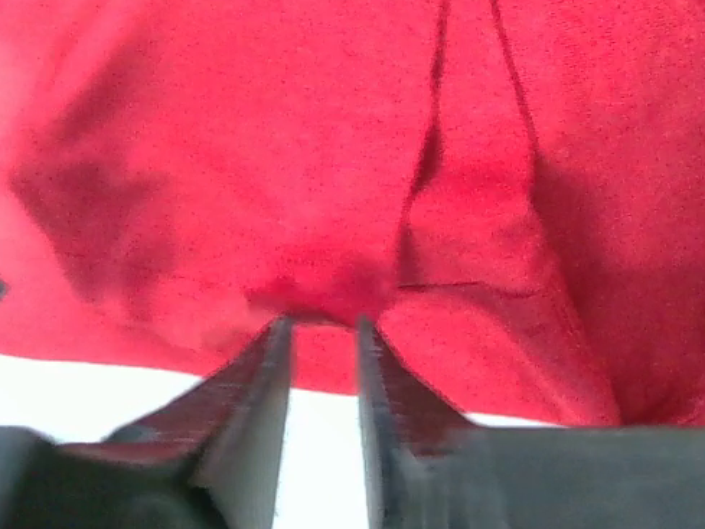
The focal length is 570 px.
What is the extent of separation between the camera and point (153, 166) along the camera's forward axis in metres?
0.21

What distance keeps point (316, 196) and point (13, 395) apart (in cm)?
32.2

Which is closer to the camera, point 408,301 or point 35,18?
point 408,301

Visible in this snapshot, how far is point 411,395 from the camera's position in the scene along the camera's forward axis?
0.09 metres

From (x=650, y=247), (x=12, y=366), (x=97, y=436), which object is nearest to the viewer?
(x=650, y=247)

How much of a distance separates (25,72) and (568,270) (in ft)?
0.81

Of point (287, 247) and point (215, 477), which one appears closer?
point (215, 477)

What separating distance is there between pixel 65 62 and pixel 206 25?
86 mm

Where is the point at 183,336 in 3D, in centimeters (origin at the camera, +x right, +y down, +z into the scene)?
(-7.1, 3.0, 23.6)

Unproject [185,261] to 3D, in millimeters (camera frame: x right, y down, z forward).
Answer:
(-66, -1, 222)

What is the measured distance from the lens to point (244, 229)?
19.8 centimetres

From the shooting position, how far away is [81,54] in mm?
219

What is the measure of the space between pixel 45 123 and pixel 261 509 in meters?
0.20

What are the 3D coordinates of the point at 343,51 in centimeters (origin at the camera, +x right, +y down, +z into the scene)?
(-0.2, -6.0, 15.9)

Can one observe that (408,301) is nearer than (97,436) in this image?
Yes

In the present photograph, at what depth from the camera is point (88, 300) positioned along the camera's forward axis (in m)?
0.27

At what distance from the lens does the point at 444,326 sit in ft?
0.53

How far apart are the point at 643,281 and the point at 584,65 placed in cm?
5.5

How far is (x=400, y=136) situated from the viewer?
15.4 centimetres

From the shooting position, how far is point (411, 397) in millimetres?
92

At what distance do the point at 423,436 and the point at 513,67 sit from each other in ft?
0.33

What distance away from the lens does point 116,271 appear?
0.803ft

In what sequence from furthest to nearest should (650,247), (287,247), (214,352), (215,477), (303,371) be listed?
1. (214,352)
2. (303,371)
3. (287,247)
4. (650,247)
5. (215,477)
